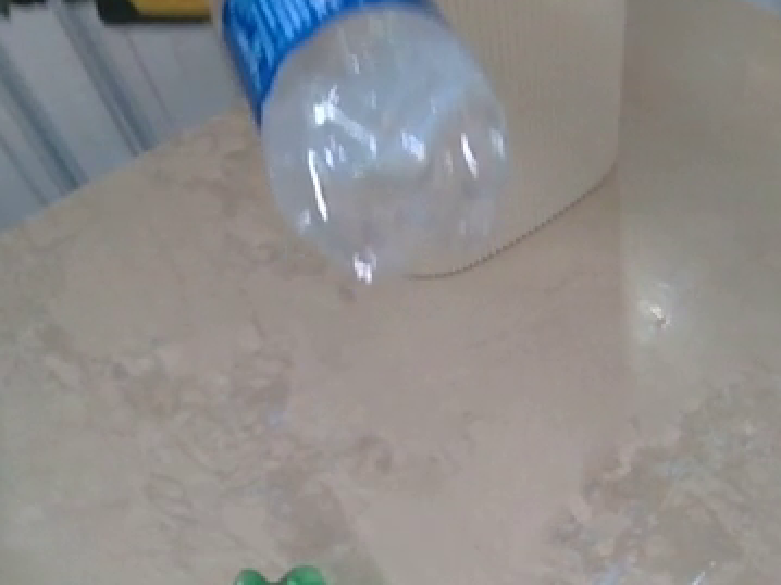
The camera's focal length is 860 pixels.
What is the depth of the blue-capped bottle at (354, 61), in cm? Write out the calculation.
Physical size ≈ 5.6 cm
Endpoints: (246, 96), (451, 30)
Size in the image = √((451 - 246)² + (96 - 30)²) = 215 px
Depth = focal length · physical size / size in the image = 860 · 5.6 / 215 = 22.4 cm
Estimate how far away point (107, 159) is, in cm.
79.7
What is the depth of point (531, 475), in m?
0.465
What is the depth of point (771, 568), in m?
0.406
